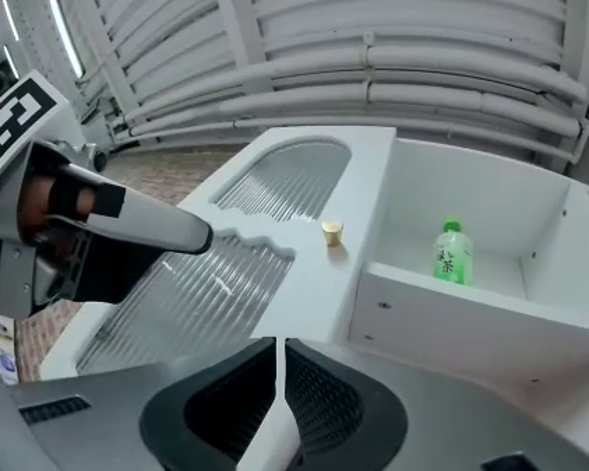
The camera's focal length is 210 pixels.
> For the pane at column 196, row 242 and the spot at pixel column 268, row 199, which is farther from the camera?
spot at pixel column 268, row 199
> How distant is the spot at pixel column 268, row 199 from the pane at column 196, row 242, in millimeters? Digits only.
179
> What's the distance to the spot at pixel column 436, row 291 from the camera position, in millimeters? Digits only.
174
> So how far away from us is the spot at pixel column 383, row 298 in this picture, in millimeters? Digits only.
218
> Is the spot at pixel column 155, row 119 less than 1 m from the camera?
No.
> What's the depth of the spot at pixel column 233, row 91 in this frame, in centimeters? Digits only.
119.1
